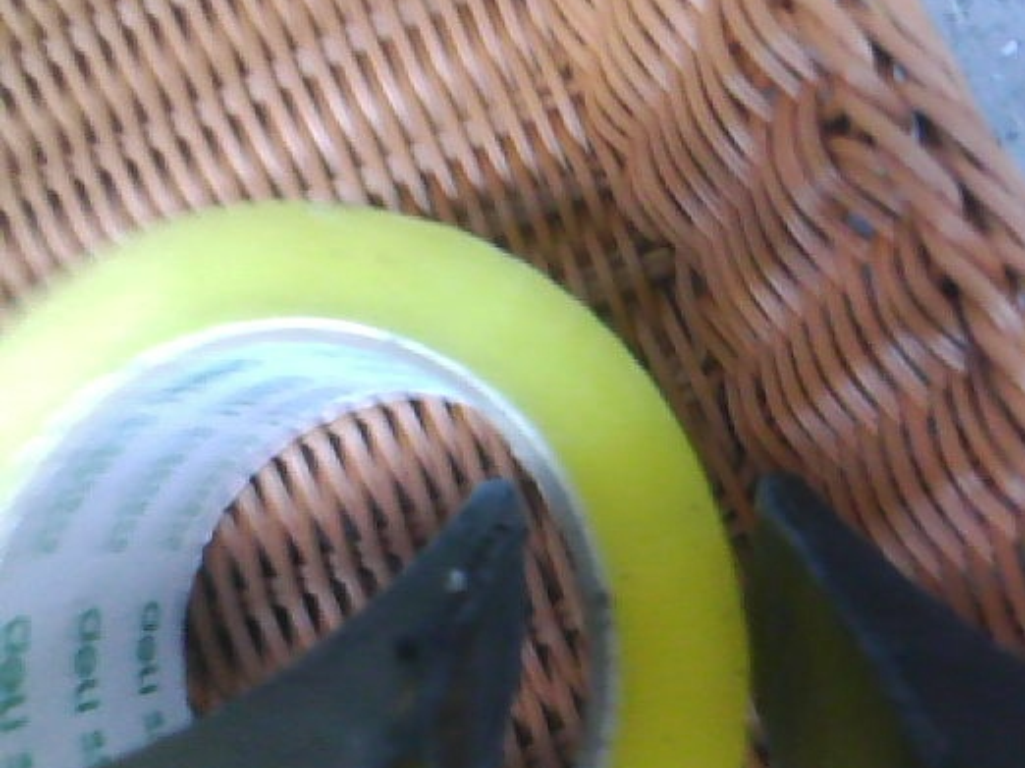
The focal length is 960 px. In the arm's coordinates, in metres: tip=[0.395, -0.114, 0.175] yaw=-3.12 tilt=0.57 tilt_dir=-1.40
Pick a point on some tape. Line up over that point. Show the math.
Tape: at (238, 327)
Spot straight below the gripper: (626, 593)
Error right in the picture ~ -0.047 m
Error up in the picture ~ 0.031 m
Picture right, in the arm's axes = (cos(yaw), sin(yaw)) = (cos(-3.12), sin(-3.12)) = (-1.000, -0.022)
Picture up, in the arm's axes = (-sin(yaw), cos(yaw)) = (0.022, -1.000)
Move = error right * picture right + error up * picture up = -0.047 * (-1.000, -0.022) + 0.031 * (0.022, -1.000) = (0.048, -0.030) m
New position = tip + move = (0.395, -0.114) + (0.048, -0.030) = (0.443, -0.144) m
Distance to move = sqrt(0.048**2 + (-0.030)**2) = 0.057 m
Lined up before the move (within 0.02 m)? 0.057 >= 0.02, so no
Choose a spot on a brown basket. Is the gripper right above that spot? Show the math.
Brown basket: at (688, 93)
Spot straight below the gripper: (626, 593)
Error right in the picture ~ 0.007 m
Error up in the picture ~ 0.075 m
Picture right, in the arm's axes = (cos(yaw), sin(yaw)) = (cos(-3.12), sin(-3.12)) = (-1.000, -0.022)
Picture up, in the arm's axes = (-sin(yaw), cos(yaw)) = (0.022, -1.000)
Move = error right * picture right + error up * picture up = 0.007 * (-1.000, -0.022) + 0.075 * (0.022, -1.000) = (-0.005, -0.075) m
New position = tip + move = (0.395, -0.114) + (-0.005, -0.075) = (0.390, -0.189) m
Distance to move = sqrt((-0.005)**2 + (-0.075)**2) = 0.075 m
Lined up (within 0.02 m)? 0.075 >= 0.02, so no
